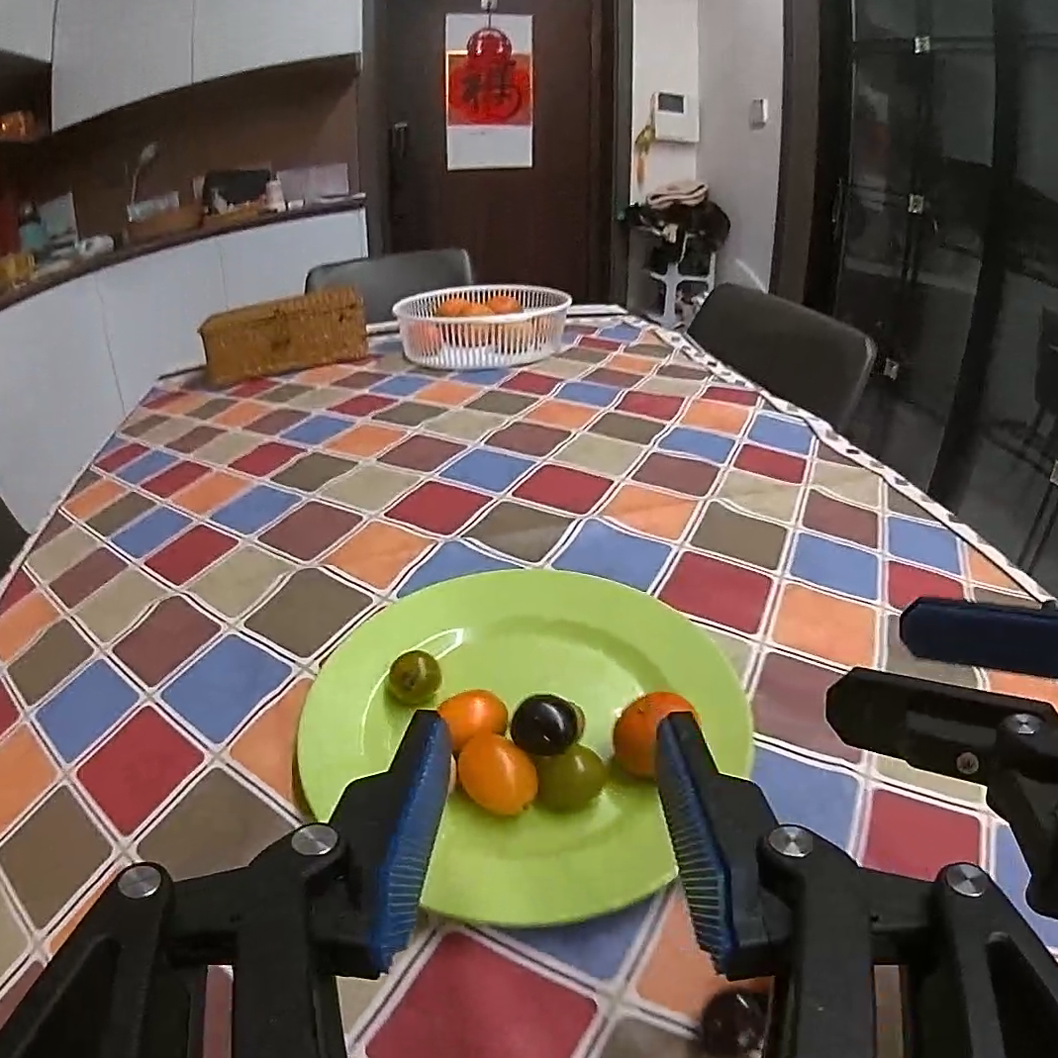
- If you rescaled a life-size picture of the wicker box at (283, 333) to the real size of the dark plum, would it get bigger?
= no
- Is the dark plum less likely than the wicker box at (283, 333) to fit entirely within the robot hand?
= no
